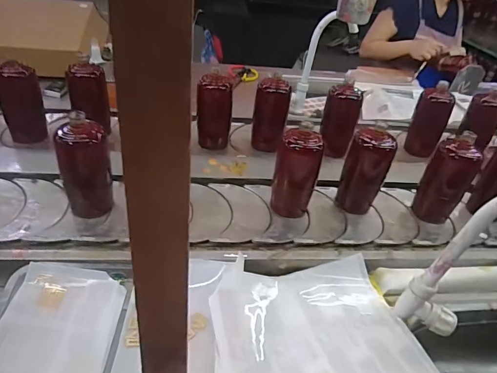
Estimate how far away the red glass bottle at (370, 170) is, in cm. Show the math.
Edges: (380, 126), (348, 213)
True span ≈ 18.2 cm
Span in pixels = √((380 - 348)² + (213 - 126)²) = 93 px
Focal length ≈ 380 px
Distance = focal length × true span / span in pixels = 380 × 18.2 / 93 = 74.4 cm
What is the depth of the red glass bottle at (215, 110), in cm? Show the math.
Edges: (214, 70), (214, 150)
True span ≈ 18.8 cm
Span in pixels = 150 - 70 = 80 px
Distance = focal length × true span / span in pixels = 380 × 18.8 / 80 = 89.3 cm
